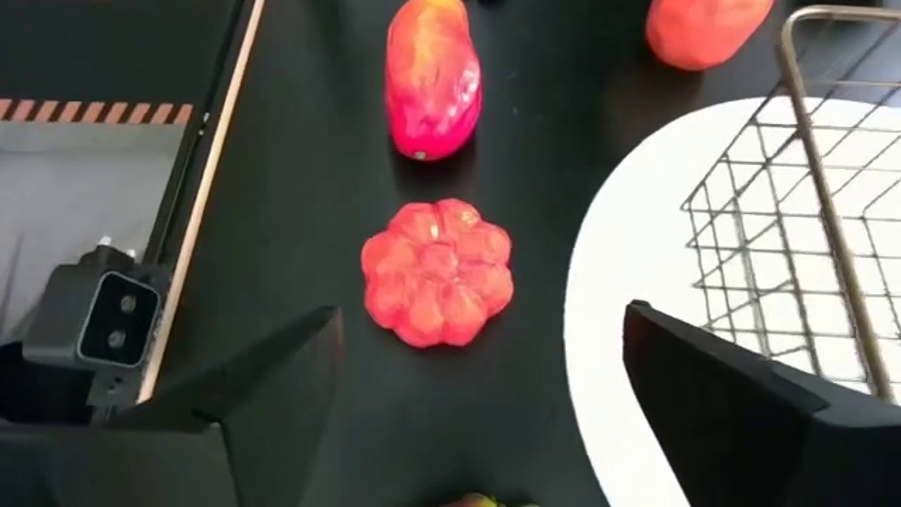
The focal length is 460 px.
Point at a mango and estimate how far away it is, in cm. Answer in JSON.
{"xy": [432, 76], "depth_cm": 25.5}
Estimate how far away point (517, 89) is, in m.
0.318
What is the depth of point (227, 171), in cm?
28.5
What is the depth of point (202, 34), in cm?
32.3
